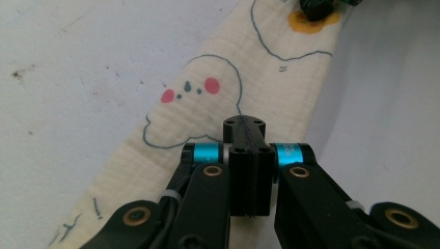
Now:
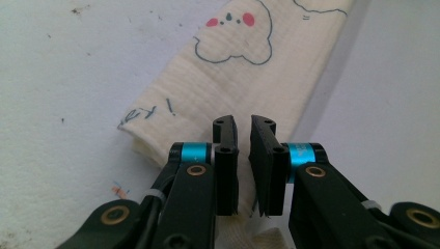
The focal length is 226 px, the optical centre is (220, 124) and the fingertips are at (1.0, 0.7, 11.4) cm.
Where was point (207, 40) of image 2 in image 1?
[159, 122]
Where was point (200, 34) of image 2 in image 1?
[152, 114]
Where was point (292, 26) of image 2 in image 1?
[266, 83]
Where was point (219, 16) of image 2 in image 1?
[176, 86]
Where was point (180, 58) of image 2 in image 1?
[124, 146]
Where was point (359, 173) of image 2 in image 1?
out of view
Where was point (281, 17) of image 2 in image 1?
[253, 74]
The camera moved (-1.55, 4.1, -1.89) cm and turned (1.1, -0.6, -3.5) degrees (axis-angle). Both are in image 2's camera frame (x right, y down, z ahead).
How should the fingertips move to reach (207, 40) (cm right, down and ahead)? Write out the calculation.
In image 1: (159, 122)
Lens distortion: small
Corrected for the turn = (159, 122) rotated by (-1.1, 0.6, 3.5) degrees = (162, 123)
Shift in y = 123 − 40 = 83 px
Pixels from centre = 123 − 124 = -1 px
Depth = (focal length × move down − pixels from centre × move ahead) / shift = (226 × 4.1 − (-1) × (-1.89)) / 83 = (926.6 − 1.89) / 83 = 924.71 / 83 = 11.1 cm
Right of the camera = (x − centre x) × depth / focal length = (207 − 220) × 11.1 / 226 = -0.6 cm
Down from the camera = (y − centre y) × depth / focal length = (40 − 124) × 11.1 / 226 = -4.1 cm
Offset = (right, down, depth) − fingertips = (-0.6, -4.1, 11.1) − (1.0, 0.7, 11.4) = (-1.6, -4.8, -0.3) cm
Between the fingers? no
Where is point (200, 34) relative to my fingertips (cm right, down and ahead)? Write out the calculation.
In image 1: (152, 114)
Lens distortion: small
Corrected for the turn = (152, 114) rotated by (-1.1, 0.6, 3.5) degrees = (155, 114)
Shift in y = 114 − 34 = 80 px
Pixels from centre = 114 − 124 = -10 px
Depth = (focal length × move down − pixels from centre × move ahead) / shift = (226 × 4.1 − (-10) × (-1.89)) / 80 = (926.6 − 18.9) / 80 = 907.7 / 80 = 11.3 cm
Right of the camera = (x − centre x) × depth / focal length = (200 − 220) × 11.3 / 226 = -1.0 cm
Down from the camera = (y − centre y) × depth / focal length = (34 − 124) × 11.3 / 226 = -4.5 cm
Offset = (right, down, depth) − fingertips = (-1.0, -4.5, 11.3) − (1.0, 0.7, 11.4) = (-2.0, -5.2, -0.1) cm
Between the fingers? no
